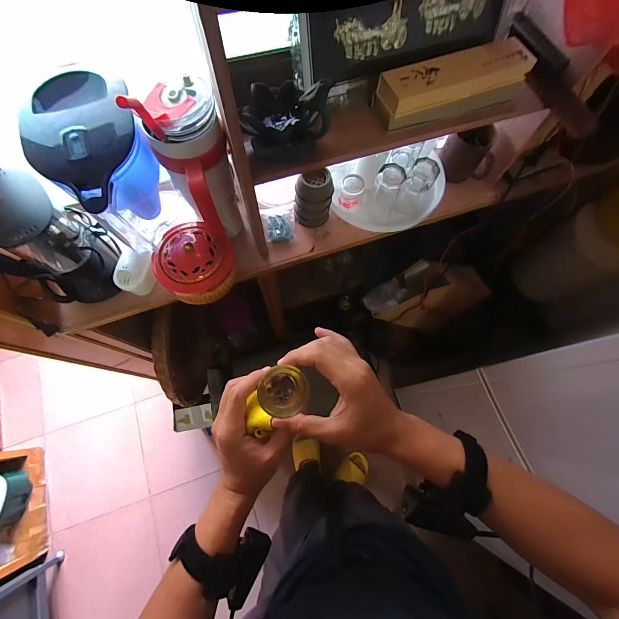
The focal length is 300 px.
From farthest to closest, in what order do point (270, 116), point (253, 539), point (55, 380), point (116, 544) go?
point (55, 380)
point (116, 544)
point (270, 116)
point (253, 539)

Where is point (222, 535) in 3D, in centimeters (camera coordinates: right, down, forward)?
(-9.2, 23.6, 30.9)

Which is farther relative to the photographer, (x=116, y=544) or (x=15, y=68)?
(x=116, y=544)

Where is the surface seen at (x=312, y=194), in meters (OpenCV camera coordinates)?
(0.004, -0.213, 0.550)

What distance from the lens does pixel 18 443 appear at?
4.045 ft

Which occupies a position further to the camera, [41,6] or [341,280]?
[341,280]

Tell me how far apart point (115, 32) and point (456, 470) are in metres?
0.917

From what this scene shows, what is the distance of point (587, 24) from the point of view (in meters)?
0.304

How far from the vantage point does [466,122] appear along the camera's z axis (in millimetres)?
492

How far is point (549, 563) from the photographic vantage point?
26.6cm

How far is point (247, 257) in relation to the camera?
60.3 cm

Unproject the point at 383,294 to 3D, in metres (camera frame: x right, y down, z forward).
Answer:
(0.237, -0.049, 0.965)

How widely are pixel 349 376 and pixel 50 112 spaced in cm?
49.8

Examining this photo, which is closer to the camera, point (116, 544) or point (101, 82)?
point (101, 82)

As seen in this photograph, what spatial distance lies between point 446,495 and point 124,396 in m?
1.471

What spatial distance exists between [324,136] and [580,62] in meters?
0.415

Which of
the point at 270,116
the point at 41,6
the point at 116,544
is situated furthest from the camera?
the point at 116,544

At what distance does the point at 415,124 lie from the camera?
0.447m

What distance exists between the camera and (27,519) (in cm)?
111.0

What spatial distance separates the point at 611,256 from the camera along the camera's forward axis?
3.190 feet

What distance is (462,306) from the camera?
114.8 cm

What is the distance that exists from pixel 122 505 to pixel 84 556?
0.215 metres

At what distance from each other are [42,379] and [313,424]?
5.422 feet
